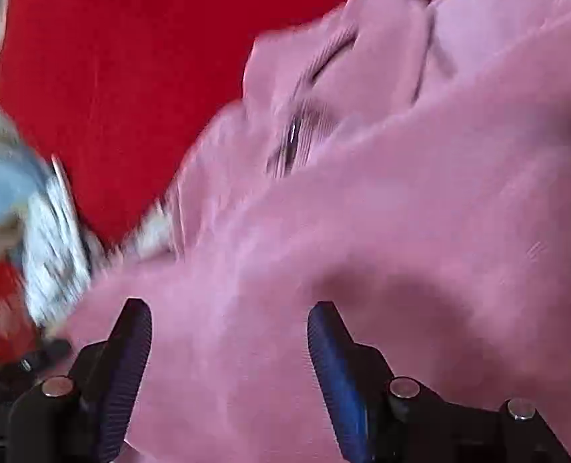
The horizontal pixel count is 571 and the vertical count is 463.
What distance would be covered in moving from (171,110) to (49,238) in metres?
0.534

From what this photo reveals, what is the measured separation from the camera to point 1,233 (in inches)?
36.74

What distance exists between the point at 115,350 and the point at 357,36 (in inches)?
8.57

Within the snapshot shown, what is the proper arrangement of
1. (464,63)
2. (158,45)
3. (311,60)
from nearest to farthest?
1. (464,63)
2. (311,60)
3. (158,45)

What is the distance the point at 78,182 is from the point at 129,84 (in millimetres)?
356

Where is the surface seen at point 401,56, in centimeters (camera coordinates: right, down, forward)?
(6.8, -9.5, 20.7)

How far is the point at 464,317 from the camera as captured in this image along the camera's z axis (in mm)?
120

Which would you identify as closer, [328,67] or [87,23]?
[328,67]

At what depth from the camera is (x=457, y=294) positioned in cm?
12.5

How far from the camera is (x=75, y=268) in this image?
820 mm

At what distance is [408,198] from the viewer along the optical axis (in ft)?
0.482

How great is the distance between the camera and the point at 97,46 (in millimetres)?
560

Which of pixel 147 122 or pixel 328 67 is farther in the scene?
pixel 147 122

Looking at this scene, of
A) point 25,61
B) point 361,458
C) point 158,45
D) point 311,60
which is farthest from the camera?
point 25,61

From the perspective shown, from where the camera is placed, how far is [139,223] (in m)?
0.699

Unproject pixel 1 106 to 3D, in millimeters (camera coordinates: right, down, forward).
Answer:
(-777, -340, 889)

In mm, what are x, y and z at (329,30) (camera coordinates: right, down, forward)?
(34, -138, 260)

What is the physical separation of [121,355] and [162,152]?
0.552 meters

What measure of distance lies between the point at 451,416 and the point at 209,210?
30.4 cm

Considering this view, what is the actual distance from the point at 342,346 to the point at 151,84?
1.791 ft

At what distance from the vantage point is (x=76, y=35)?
572 millimetres

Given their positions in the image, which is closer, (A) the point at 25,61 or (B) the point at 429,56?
(B) the point at 429,56

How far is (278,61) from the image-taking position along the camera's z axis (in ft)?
0.975
